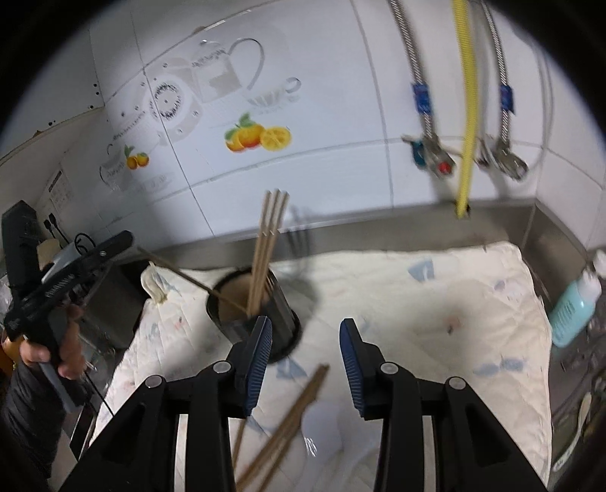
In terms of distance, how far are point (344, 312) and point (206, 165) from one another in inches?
12.76

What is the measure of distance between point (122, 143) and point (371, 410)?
1.694ft

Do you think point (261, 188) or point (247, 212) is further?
point (247, 212)

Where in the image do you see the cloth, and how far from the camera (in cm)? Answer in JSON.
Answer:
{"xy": [435, 303], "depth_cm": 31.2}

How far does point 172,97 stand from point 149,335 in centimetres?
47.0

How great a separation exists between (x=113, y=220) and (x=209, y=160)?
0.339m

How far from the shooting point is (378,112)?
0.257 meters

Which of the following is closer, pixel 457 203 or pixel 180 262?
pixel 457 203

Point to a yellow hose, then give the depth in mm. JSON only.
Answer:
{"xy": [468, 114], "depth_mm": 210}

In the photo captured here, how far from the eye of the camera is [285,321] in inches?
12.05

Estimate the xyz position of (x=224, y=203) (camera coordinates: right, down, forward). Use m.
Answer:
(-0.138, -0.100, 0.380)

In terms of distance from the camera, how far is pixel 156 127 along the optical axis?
284 millimetres

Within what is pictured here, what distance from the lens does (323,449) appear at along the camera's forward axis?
0.205 meters

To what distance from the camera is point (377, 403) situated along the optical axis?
6.5cm

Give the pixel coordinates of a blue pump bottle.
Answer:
[575, 306]

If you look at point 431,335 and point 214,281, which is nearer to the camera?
point 431,335

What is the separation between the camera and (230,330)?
26.5 centimetres

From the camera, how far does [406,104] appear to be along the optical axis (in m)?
0.241

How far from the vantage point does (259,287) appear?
1.004 feet

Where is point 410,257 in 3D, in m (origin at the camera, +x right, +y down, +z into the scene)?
(0.175, -0.007, 0.354)
